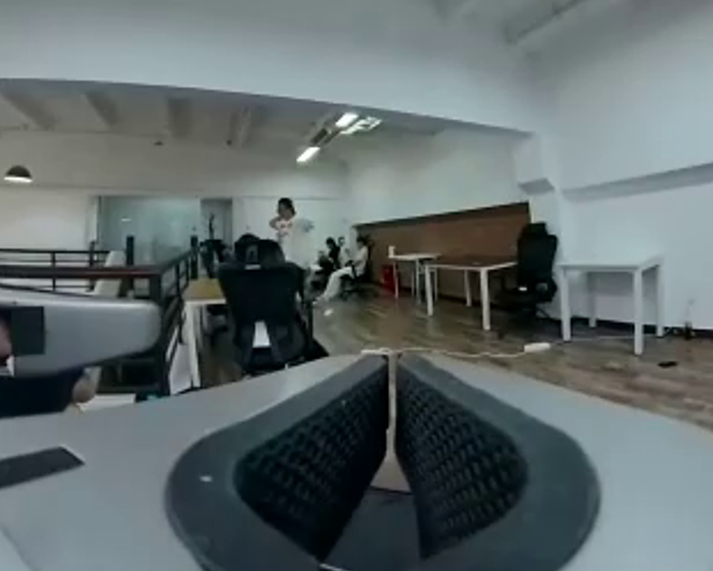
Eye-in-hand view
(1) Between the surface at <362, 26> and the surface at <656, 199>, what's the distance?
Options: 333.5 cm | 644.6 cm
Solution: 333.5 cm
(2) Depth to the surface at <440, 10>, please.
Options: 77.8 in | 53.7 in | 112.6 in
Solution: 112.6 in
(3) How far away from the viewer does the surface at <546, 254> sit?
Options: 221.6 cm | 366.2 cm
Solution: 366.2 cm
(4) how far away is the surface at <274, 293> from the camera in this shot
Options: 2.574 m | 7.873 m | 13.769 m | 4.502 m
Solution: 2.574 m
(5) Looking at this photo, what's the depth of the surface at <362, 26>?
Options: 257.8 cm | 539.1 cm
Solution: 257.8 cm
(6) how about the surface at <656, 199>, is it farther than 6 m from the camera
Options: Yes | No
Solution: No
